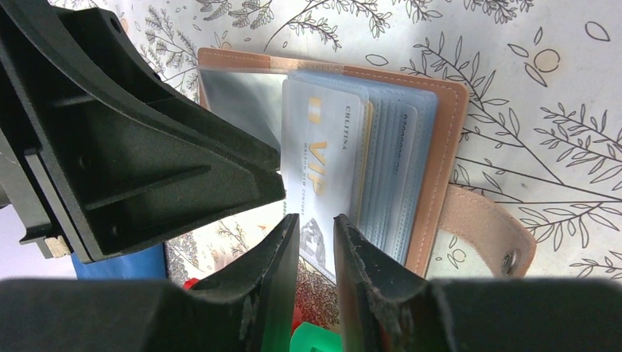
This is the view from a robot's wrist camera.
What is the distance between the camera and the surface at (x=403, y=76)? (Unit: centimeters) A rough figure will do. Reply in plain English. The distance between the lens and the surface at (x=403, y=76) is 14 cm.
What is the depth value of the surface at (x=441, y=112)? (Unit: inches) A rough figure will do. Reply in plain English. The surface at (x=441, y=112) has a depth from the camera of 5 in.
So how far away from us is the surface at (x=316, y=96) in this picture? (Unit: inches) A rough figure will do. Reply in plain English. From the lens, the surface at (x=316, y=96) is about 6 in away.
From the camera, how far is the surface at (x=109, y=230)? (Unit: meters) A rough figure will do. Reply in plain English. The distance between the lens and the surface at (x=109, y=230) is 0.14 m.
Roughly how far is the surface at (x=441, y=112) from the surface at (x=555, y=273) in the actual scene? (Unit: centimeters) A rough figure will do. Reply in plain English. The segment joining the surface at (x=441, y=112) and the surface at (x=555, y=273) has a length of 7 cm.
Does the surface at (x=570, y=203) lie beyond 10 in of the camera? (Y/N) N
